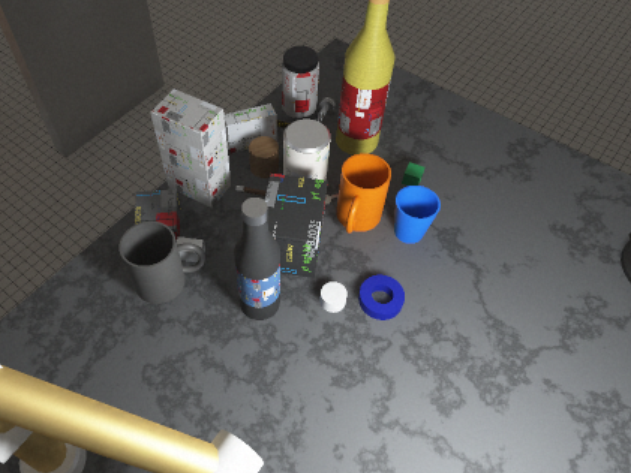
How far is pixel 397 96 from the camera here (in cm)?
112.6

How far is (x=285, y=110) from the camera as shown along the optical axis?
1.070 metres

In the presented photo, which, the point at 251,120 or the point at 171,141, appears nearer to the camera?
the point at 171,141

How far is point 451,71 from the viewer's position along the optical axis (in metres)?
2.639

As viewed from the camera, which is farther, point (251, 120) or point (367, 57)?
point (251, 120)

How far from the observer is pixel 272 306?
818mm

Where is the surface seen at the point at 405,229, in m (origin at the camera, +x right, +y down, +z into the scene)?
(0.136, -0.011, 0.898)

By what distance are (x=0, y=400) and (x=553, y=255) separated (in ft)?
2.599

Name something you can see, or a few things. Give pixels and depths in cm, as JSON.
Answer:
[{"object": "bottle", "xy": [257, 262], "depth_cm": 71.8}, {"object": "box", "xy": [192, 147], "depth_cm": 84.3}, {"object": "mug", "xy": [150, 250], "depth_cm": 85.7}]

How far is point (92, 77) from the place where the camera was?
2127 mm

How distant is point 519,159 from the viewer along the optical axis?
1046 mm

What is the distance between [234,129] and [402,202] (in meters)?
0.309

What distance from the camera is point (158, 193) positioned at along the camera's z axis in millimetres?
910

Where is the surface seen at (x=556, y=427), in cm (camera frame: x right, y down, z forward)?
(30.8, 24.4, 78.0)

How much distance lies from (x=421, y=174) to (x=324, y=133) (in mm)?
187

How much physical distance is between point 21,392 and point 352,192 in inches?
21.02

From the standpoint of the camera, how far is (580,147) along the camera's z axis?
240.1 centimetres
